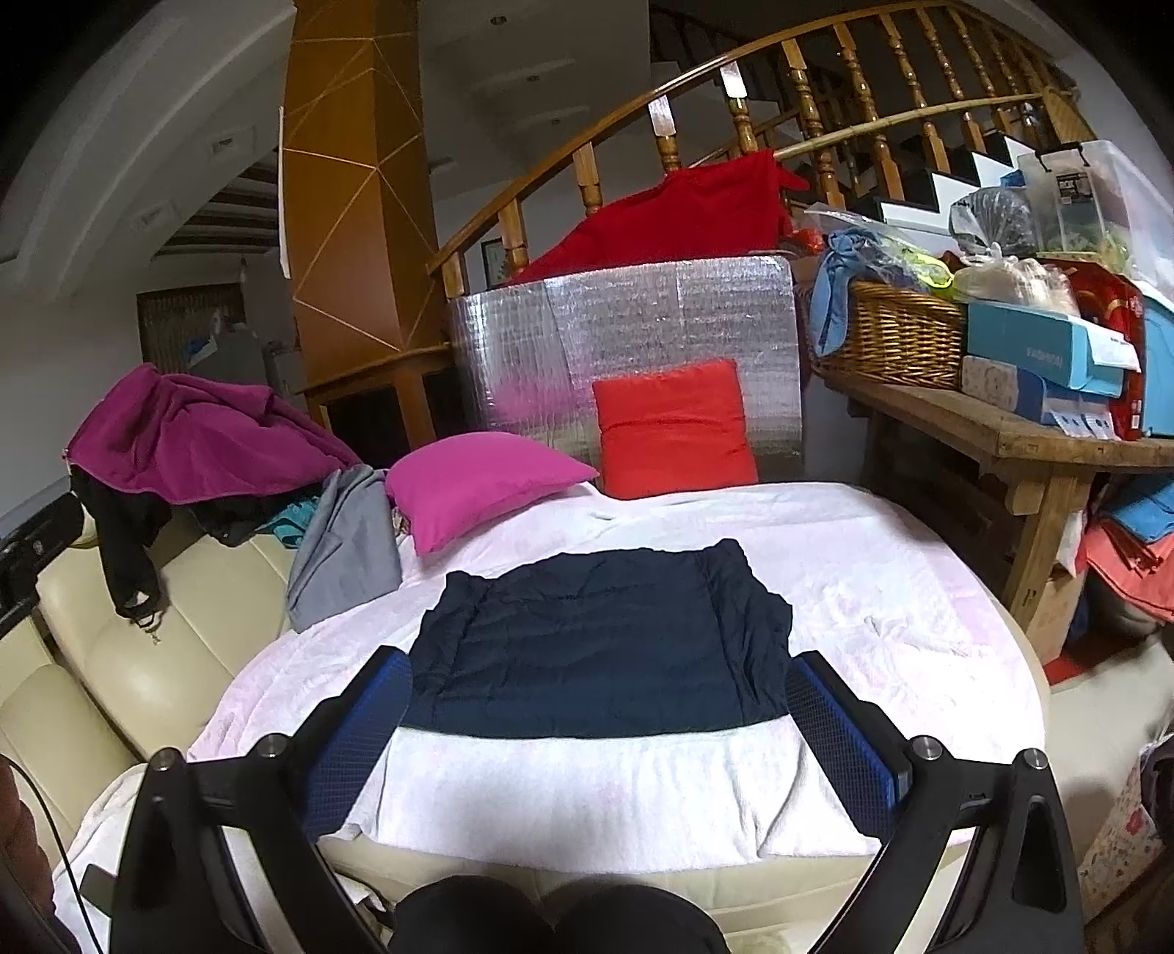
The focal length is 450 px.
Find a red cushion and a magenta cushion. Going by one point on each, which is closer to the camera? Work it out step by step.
Red cushion: pixel (676, 434), depth ≈ 113.5 cm
Magenta cushion: pixel (478, 478), depth ≈ 86.0 cm
Depths: 86.0 < 113.5
Closer: magenta cushion
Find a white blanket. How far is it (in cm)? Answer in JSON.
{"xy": [624, 793], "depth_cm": 37.3}
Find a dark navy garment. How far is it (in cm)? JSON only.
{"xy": [602, 646], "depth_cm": 52.4}
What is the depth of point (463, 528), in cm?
83.1
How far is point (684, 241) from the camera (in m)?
1.061
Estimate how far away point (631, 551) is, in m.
0.677
